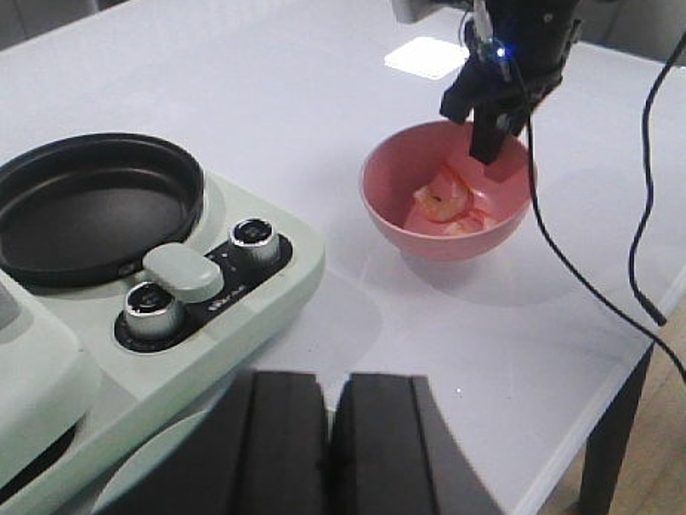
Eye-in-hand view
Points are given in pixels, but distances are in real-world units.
Based on this photo, what's the distance between pixel 235,425 and pixel 570,177?
Taking depth into account, pixel 235,425 and pixel 570,177 are 611 millimeters apart.
pixel 33,143 further than 600 millimeters from cam
Answer yes or no.
Yes.
What's the distance to pixel 285,132 from the camera position?
Pixel 285,132 lies at roughly 737 millimeters from the camera.
From the camera, how far is pixel 153,382?
The distance from the camera to pixel 153,382 comes out to 414 millimeters.
Between pixel 325,423 and pixel 83,417, how far is it?
In the real scene, pixel 83,417 and pixel 325,423 are separated by 331 millimeters, point to point.
What depth does the camera see pixel 235,425 at?
Seen from the camera, pixel 235,425 lies at a depth of 96 millimeters.
